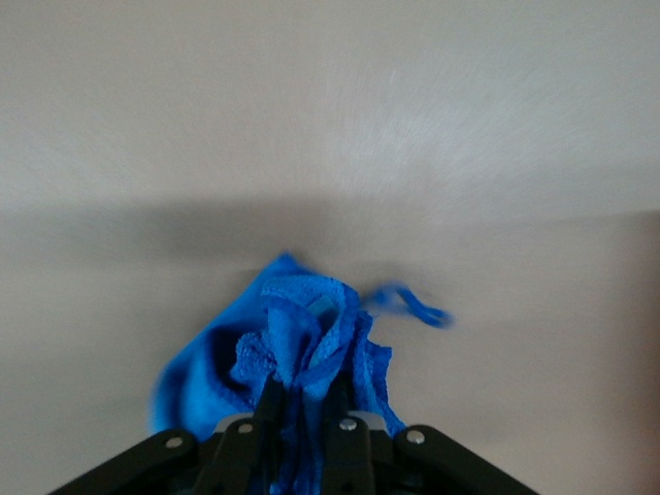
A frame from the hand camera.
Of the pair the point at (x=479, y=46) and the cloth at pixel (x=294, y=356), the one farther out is the point at (x=479, y=46).
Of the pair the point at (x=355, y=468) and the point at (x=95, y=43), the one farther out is the point at (x=95, y=43).
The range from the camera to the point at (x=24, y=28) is 171 mm.
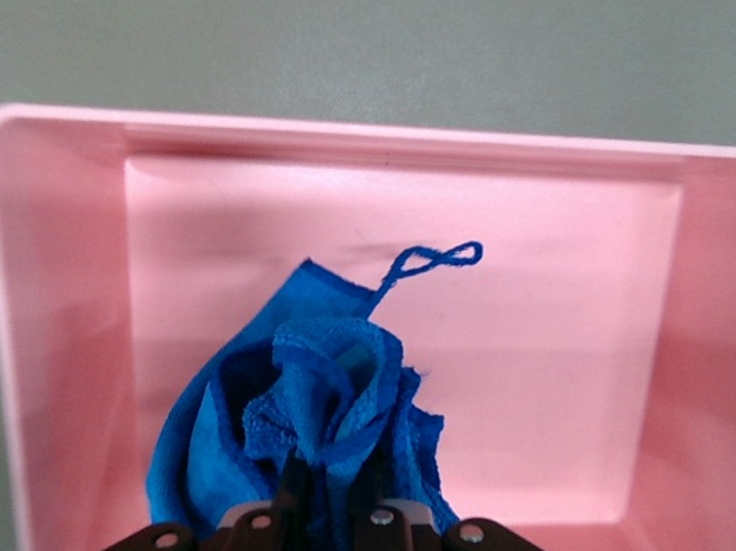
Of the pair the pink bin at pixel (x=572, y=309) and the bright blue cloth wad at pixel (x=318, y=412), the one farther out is the pink bin.
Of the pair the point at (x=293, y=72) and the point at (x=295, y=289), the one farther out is the point at (x=293, y=72).
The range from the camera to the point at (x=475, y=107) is 266 mm.
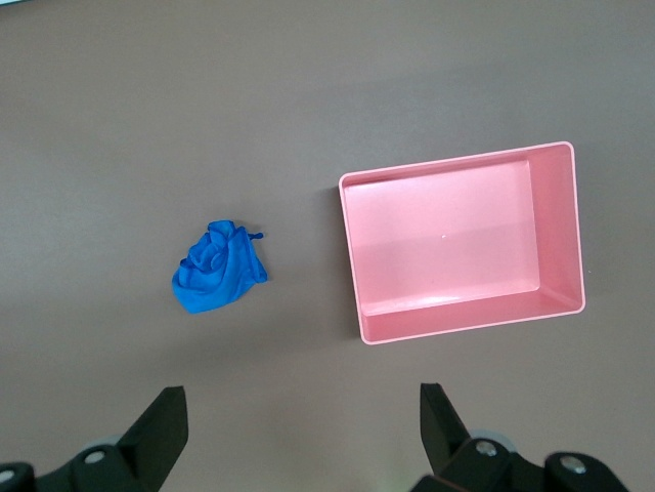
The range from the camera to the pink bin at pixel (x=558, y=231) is 579 mm.
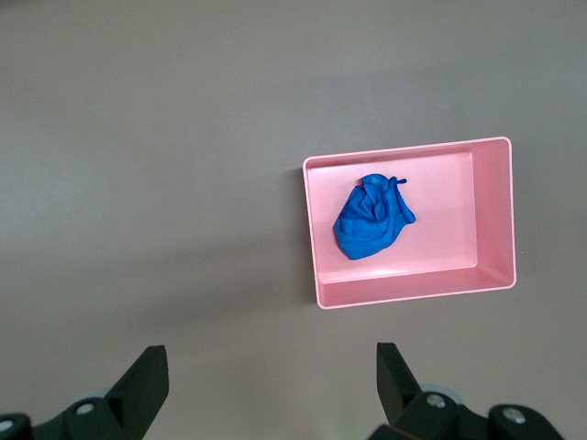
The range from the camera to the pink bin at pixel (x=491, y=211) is 598 mm.
